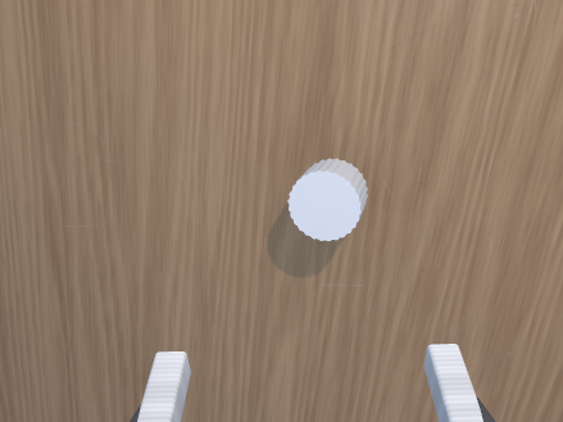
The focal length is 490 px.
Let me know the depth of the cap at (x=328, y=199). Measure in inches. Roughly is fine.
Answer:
9 in
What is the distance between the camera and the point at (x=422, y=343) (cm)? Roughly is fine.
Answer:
28 cm
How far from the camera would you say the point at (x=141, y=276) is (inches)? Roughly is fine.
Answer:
12 in
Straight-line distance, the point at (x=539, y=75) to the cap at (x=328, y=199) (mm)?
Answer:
109 mm
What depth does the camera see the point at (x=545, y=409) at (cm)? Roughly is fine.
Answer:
27 cm
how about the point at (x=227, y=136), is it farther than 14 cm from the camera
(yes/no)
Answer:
yes
